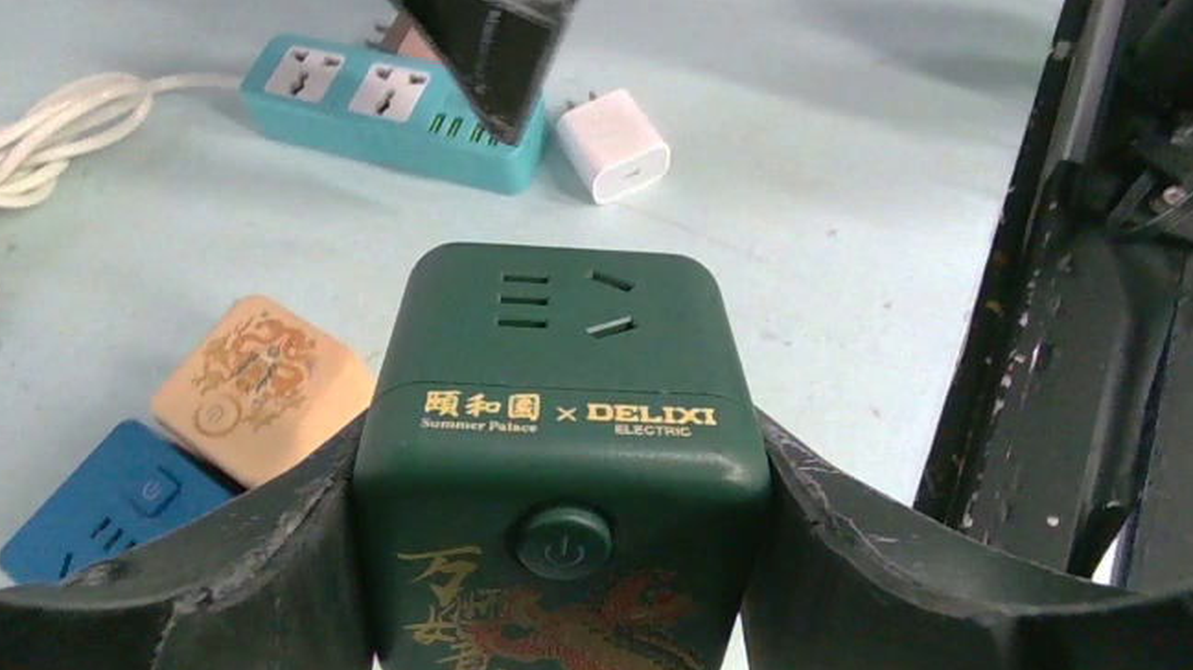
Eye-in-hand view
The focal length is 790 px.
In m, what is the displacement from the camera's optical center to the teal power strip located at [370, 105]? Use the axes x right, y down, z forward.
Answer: -0.106, -0.110, 0.399
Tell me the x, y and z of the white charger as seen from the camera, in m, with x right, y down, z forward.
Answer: 0.015, -0.090, 0.385
